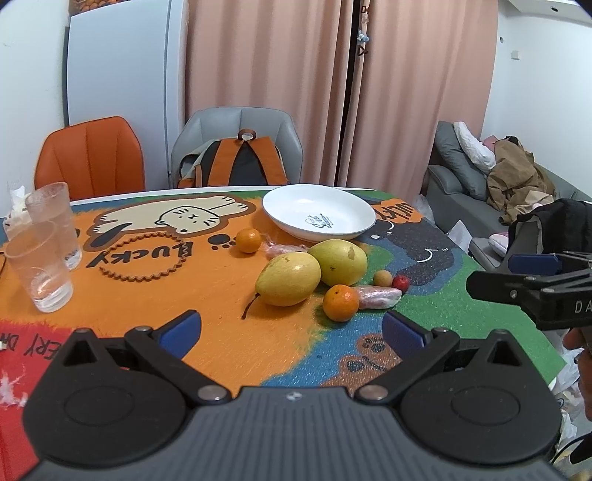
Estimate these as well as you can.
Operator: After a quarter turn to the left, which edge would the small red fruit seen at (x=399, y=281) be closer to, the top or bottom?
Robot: top
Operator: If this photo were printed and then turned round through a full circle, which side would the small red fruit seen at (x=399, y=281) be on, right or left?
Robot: right
